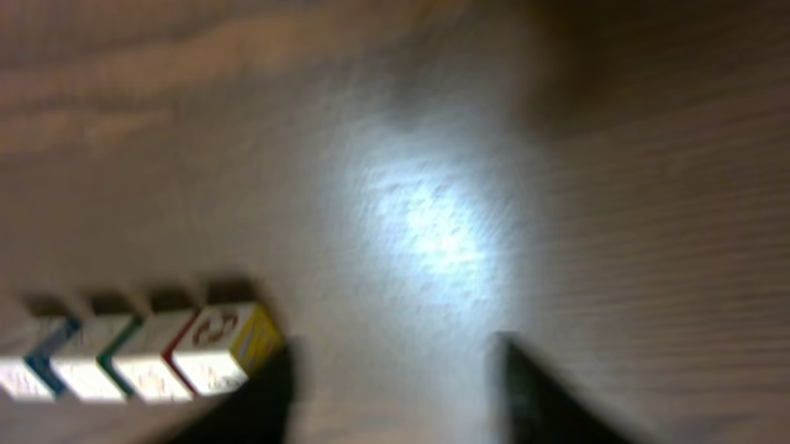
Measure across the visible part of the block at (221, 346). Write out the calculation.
Real size ≈ 4.4 cm
Edges: (188, 379), (262, 307)
Size in pixels = √((262 - 188)² + (379 - 307)²) = 103 px
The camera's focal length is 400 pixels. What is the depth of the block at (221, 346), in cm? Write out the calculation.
Depth = focal length · real size / size in pixels = 400 · 4.4 / 103 = 17.1 cm
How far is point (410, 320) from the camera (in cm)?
17.4
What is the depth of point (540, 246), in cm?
14.2
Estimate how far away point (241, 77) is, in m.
0.13
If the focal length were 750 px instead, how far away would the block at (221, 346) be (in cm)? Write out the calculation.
Depth = focal length · real size / size in pixels = 750 · 4.4 / 103 = 32.0 cm
